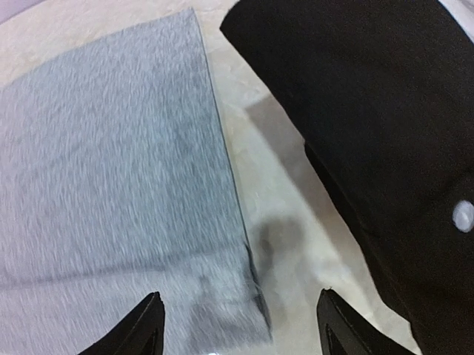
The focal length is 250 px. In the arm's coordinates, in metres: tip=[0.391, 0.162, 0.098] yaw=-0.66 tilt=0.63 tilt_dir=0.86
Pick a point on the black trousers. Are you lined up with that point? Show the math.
Black trousers: at (370, 111)
Spot straight below the gripper: (236, 271)
Offset right in the picture ≈ 0.050 m
Offset up in the picture ≈ 0.073 m
Picture right, in the arm's axes = (cos(yaw), sin(yaw)) = (cos(-0.66), sin(-0.66)) = (0.790, -0.613)
Picture up, in the arm's axes = (-sin(yaw), cos(yaw)) = (0.613, 0.790)
Move = offset right × picture right + offset up × picture up = 0.050 × (0.790, -0.613) + 0.073 × (0.613, 0.790) = (0.084, 0.027) m
Target = tip + move = (0.391, 0.162) + (0.084, 0.027) = (0.475, 0.189) m
Distance to move = √(0.084² + 0.027²) = 0.088 m
Lined up (within 0.02 m)? 0.088 ≥ 0.02, so no
